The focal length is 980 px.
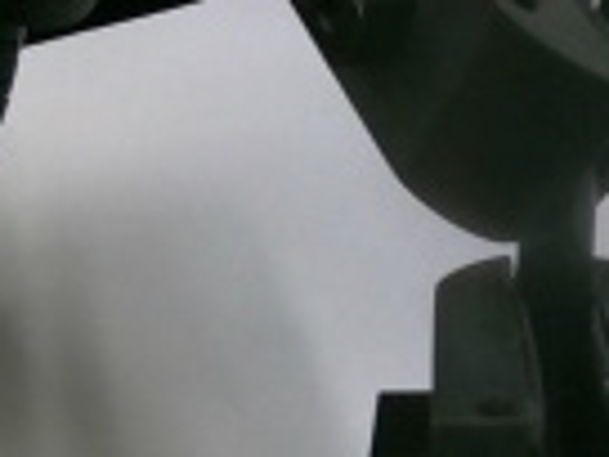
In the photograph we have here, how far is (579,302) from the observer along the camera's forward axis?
84 millimetres

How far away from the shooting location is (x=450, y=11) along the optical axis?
7.6cm

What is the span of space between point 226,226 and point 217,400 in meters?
0.079

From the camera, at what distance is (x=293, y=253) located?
0.311m

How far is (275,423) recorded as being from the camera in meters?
0.255

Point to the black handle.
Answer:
[557,253]

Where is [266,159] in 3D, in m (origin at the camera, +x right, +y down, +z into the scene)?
(-0.012, -0.025, 0.359)

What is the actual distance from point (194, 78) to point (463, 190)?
35.4cm

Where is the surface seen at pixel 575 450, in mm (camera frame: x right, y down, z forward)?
(25, 21, 87)

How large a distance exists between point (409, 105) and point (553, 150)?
13 mm

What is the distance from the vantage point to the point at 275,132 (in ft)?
1.224

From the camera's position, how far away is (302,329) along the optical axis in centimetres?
28.2

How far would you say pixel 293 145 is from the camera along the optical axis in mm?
362

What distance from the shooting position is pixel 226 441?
0.835ft
